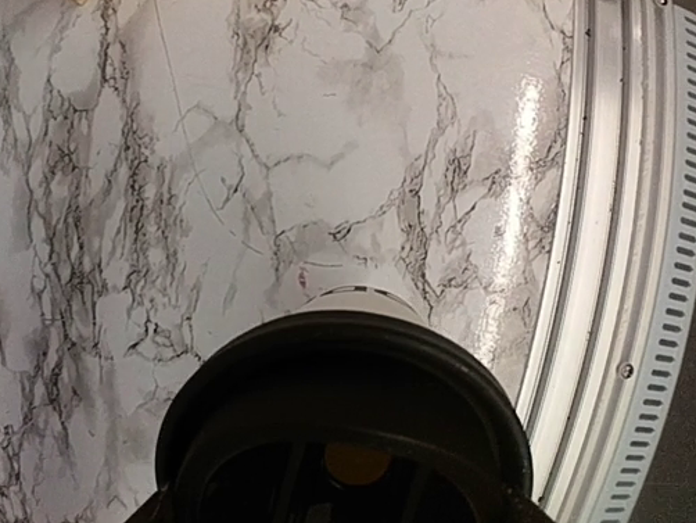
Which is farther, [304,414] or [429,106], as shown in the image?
[429,106]

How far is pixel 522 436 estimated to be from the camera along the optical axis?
93 millimetres

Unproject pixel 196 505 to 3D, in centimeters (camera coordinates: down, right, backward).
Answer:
(5.1, -3.2, -8.5)

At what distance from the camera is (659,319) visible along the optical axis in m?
0.273

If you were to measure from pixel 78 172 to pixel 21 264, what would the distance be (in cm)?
8.1

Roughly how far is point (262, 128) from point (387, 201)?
3.45 inches

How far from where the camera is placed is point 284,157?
0.898 ft

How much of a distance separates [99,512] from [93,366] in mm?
120

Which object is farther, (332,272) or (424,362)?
(332,272)

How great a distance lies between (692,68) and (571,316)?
0.707 feet

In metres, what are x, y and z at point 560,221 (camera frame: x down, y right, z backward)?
(-0.025, 0.133, -0.271)

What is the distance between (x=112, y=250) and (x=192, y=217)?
6.0 centimetres

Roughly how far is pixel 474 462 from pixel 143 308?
0.826ft

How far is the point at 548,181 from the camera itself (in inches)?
10.64

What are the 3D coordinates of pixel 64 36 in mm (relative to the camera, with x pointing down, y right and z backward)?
(-168, -208, -276)

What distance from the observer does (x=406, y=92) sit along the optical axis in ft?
0.888

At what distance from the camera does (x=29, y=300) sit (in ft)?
0.922

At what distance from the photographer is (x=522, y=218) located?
0.271 metres

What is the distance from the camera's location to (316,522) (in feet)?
0.311

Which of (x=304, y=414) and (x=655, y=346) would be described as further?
(x=655, y=346)

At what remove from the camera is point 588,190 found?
0.891 ft
